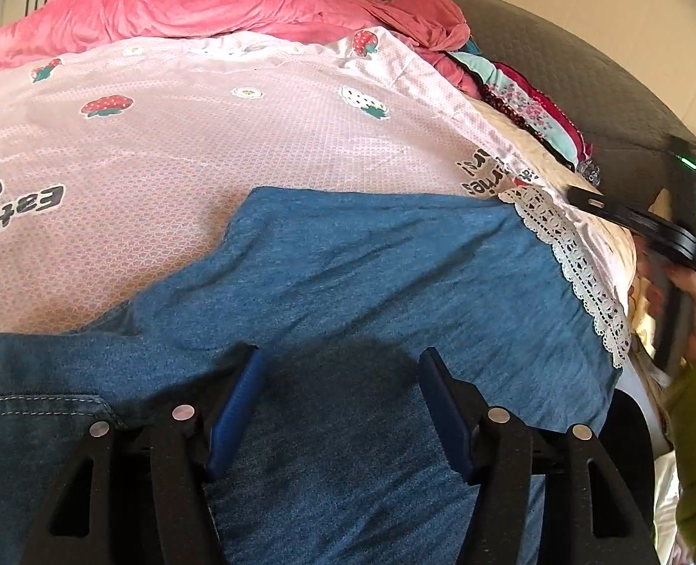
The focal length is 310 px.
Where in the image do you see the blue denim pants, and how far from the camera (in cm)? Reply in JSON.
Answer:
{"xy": [350, 282], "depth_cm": 13.9}

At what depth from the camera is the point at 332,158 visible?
0.765 ft

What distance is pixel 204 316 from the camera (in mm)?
104

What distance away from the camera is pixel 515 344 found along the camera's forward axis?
0.491 ft

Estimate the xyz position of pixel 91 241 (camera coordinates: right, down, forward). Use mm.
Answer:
(-130, -21, 114)

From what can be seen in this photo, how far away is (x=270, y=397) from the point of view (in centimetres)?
9.9

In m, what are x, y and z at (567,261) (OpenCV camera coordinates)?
(0.202, -0.018, 0.228)

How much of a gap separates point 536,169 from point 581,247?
36.6cm

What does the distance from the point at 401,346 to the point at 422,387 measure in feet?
0.077

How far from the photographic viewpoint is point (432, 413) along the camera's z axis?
0.311 feet

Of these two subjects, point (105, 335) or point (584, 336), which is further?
point (584, 336)

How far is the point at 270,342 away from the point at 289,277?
3.1 cm

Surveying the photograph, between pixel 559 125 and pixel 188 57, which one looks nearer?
pixel 188 57

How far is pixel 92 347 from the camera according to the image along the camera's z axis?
75 mm

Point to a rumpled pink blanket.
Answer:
(180, 9)

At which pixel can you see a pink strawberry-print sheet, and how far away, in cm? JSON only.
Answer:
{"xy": [190, 127], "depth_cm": 20.0}

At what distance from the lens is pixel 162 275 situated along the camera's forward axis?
12.2 centimetres

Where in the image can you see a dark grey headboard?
(587, 53)

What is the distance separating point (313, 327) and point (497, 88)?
1.192 meters

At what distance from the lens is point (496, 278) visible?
0.594ft

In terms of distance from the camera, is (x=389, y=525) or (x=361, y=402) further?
(x=361, y=402)
